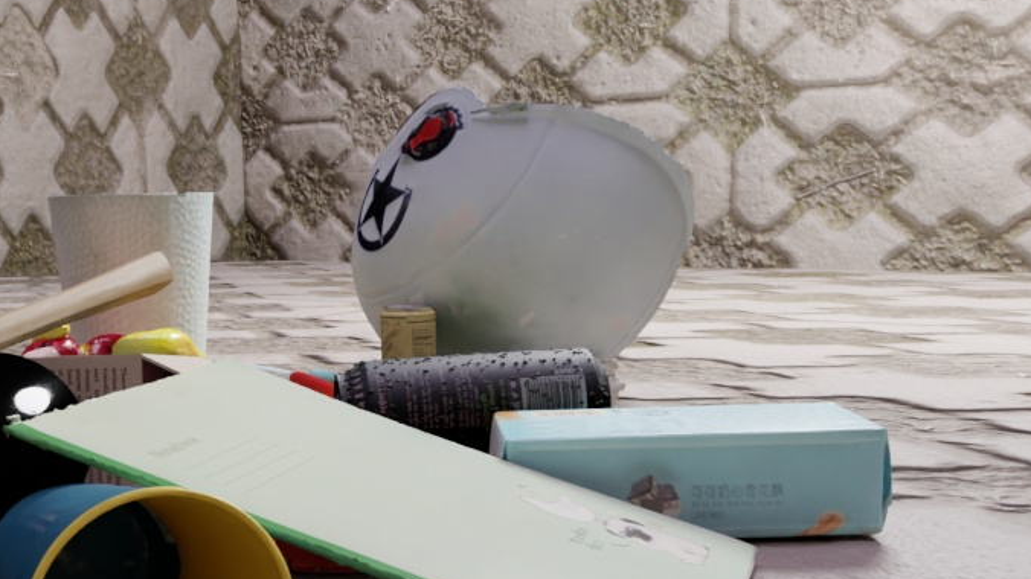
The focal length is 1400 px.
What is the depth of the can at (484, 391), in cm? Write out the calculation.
Opposite edges: (335, 396), (611, 381)
Actual size: about 14.1 cm
Size in the image = sqrt((611 - 335)^2 + (396 - 381)^2) = 276 px
Distance from the camera = focal length * actual size / size in the image = 1400 * 14.1 / 276 = 71.5 cm
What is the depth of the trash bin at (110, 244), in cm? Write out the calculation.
Opposite edges: (56, 267), (210, 267)
Actual size: about 12.7 cm
Size in the image = 210 - 56 = 154 px
Distance from the camera = focal length * actual size / size in the image = 1400 * 12.7 / 154 = 115.5 cm
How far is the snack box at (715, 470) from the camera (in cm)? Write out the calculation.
Opposite edges: (487, 450), (887, 440)
Actual size: about 18.6 cm
Size in the image = sqrt((887 - 487)^2 + (450 - 440)^2) = 400 px
Distance from the camera = focal length * actual size / size in the image = 1400 * 18.6 / 400 = 65.1 cm
